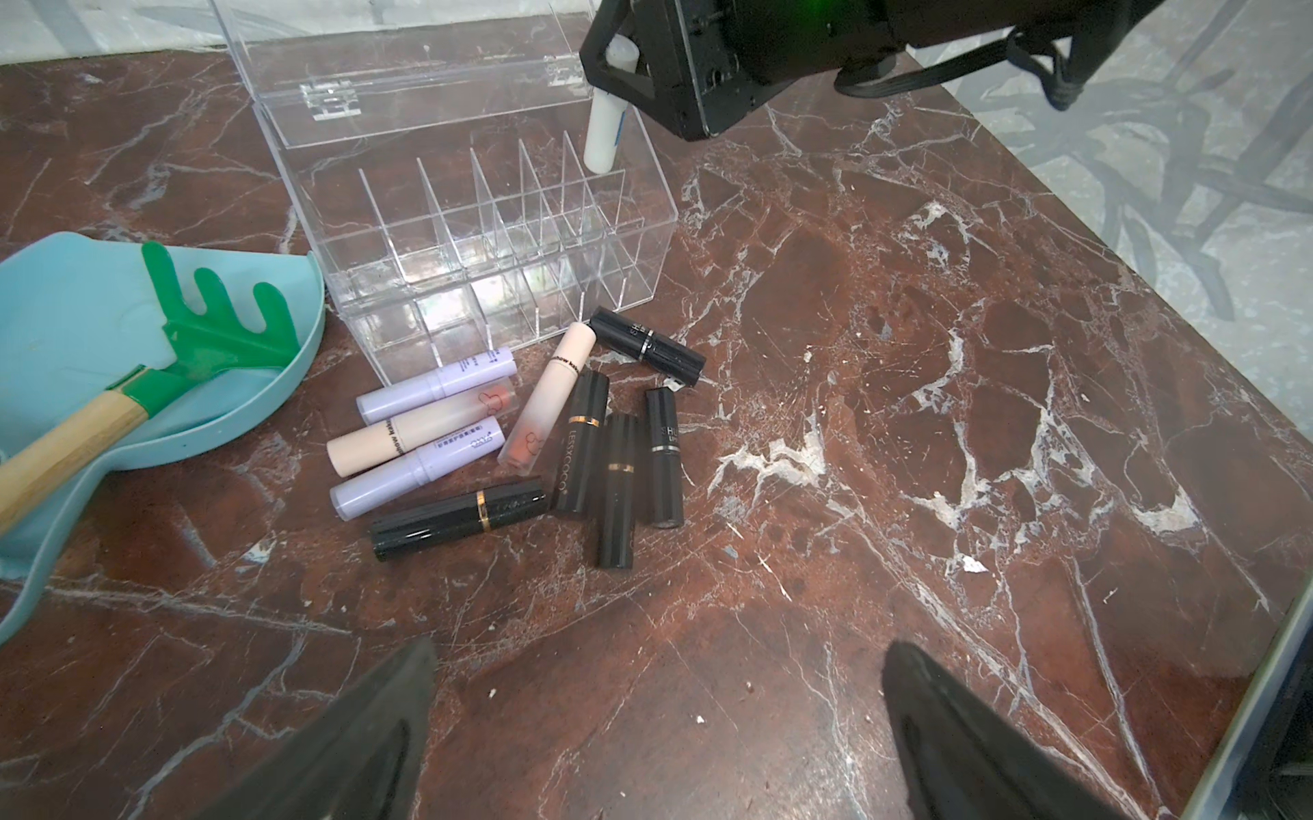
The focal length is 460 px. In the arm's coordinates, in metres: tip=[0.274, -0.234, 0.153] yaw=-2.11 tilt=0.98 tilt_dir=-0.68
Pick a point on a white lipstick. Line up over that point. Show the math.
White lipstick: pixel (603, 134)
Spot straight below the gripper: (591, 672)
Offset right in the image: about -0.017 m, after correcting for the viewing angle (in raw pixels, the point is right of the landing spot)
Offset up in the image: about 0.253 m
Image right, in the arm's axes = (cos(yaw), sin(yaw)) = (cos(-2.11), sin(-2.11)) = (-0.513, -0.858)
Image up, in the arm's axes = (-sin(yaw), cos(yaw)) = (0.858, -0.513)
Move = offset right * image right + offset up * image up = -0.017 * (-0.513, -0.858) + 0.253 * (0.858, -0.513) = (0.226, -0.115) m
New position = tip + move = (0.274, -0.234) + (0.226, -0.115) = (0.500, -0.349) m
Distance to move = sqrt(0.226^2 + (-0.115)^2) = 0.254 m
Lined up before moving (within 0.02 m)? 0.254 >= 0.02, so no
